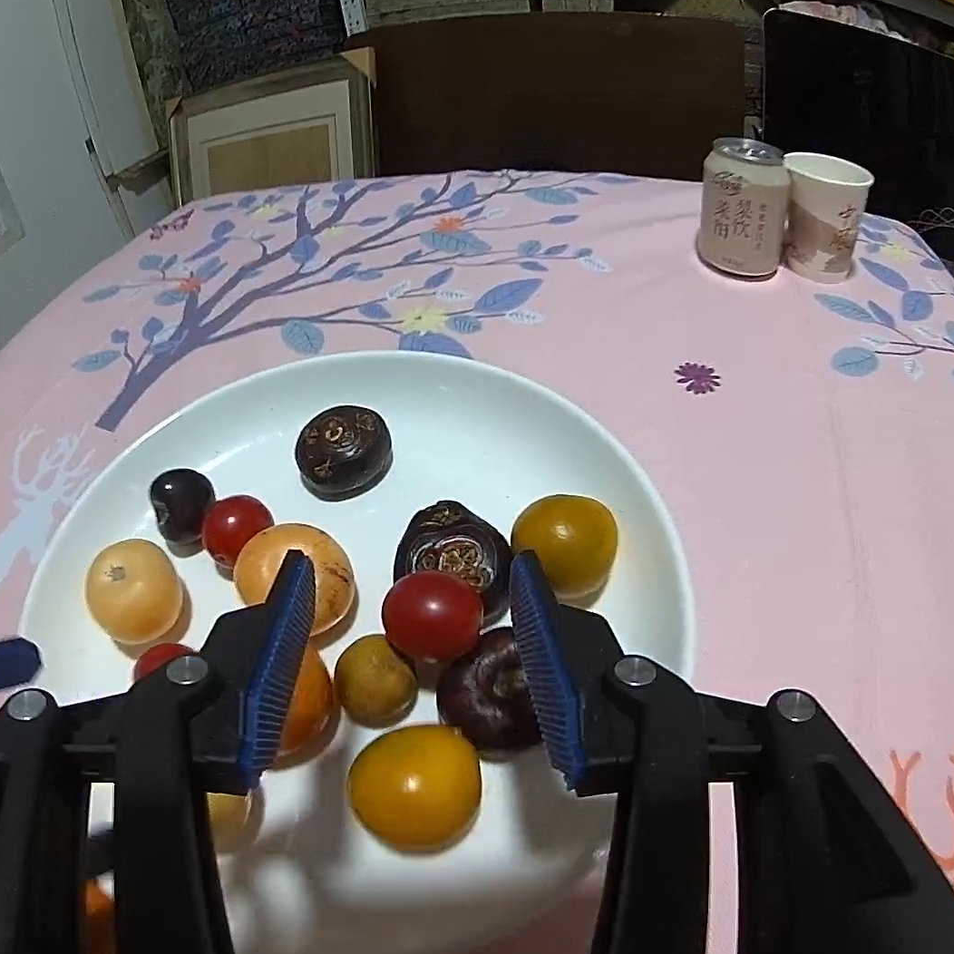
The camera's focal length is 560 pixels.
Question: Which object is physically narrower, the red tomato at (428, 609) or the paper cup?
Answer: The red tomato

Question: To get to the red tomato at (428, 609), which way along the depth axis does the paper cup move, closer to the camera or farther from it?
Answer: Closer

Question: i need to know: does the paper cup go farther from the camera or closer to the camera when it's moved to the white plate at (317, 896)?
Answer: Closer

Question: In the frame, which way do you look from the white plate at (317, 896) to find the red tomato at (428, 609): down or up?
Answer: Up

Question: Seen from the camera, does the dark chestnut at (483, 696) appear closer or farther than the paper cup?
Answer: Closer

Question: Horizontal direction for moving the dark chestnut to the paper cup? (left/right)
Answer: Right

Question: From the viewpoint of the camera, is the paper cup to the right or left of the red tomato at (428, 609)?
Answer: Right

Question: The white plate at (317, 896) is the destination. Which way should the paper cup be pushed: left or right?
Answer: Left

